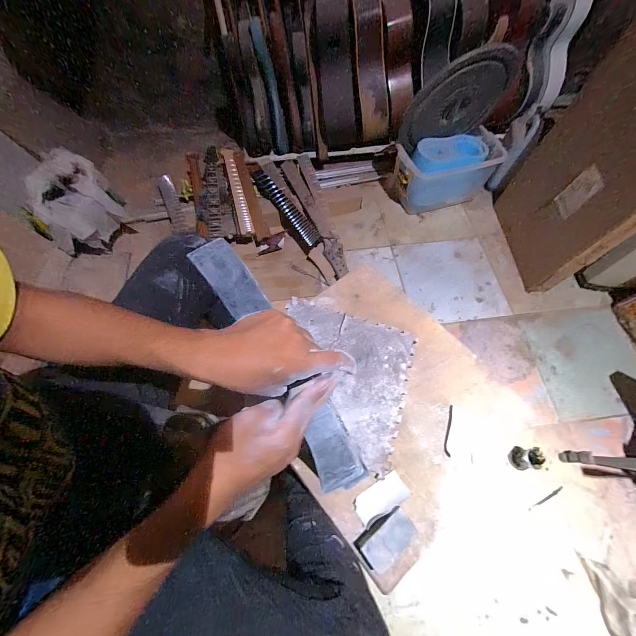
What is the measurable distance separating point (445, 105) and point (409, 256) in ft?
1.999

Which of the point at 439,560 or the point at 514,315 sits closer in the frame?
the point at 439,560

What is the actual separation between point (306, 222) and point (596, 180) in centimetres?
98.0

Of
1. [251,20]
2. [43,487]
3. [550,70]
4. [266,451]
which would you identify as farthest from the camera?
[550,70]

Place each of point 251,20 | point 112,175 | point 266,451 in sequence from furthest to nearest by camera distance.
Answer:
point 112,175, point 251,20, point 266,451

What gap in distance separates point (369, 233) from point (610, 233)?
2.586 ft

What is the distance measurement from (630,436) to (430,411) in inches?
33.84

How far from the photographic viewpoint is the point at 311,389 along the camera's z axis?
0.996 feet

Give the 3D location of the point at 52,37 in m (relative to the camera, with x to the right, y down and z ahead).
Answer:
(-0.994, -1.051, 1.059)

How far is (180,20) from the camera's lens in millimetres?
1147

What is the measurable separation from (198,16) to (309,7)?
46.0 cm

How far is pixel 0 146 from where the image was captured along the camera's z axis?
0.964 meters

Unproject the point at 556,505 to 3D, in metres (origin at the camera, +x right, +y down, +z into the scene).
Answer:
(0.715, 0.562, 0.846)

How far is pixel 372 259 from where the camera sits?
4.052ft

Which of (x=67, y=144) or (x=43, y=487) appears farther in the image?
(x=67, y=144)

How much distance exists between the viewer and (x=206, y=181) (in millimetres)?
1285

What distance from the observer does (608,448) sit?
896 mm

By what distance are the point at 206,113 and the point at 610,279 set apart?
1.950m

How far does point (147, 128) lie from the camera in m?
1.278

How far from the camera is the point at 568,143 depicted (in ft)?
3.383

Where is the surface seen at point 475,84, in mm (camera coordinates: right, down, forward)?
(602, -891, 1079)

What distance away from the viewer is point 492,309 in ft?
3.662

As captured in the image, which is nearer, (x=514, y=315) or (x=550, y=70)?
(x=514, y=315)
